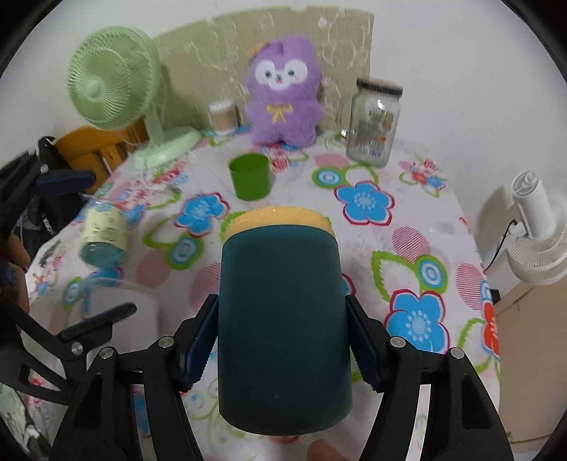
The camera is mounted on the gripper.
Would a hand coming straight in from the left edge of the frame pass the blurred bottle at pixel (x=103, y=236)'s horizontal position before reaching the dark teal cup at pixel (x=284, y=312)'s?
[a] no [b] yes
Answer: b
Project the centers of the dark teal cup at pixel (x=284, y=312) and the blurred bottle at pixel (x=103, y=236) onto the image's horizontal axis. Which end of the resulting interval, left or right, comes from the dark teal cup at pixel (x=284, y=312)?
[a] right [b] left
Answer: a
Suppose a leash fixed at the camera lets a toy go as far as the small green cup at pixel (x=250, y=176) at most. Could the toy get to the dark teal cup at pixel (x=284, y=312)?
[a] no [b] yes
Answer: b
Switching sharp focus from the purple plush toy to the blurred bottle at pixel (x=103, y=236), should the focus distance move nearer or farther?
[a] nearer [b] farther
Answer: a
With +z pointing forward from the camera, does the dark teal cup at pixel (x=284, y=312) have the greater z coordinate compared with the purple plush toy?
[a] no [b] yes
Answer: a
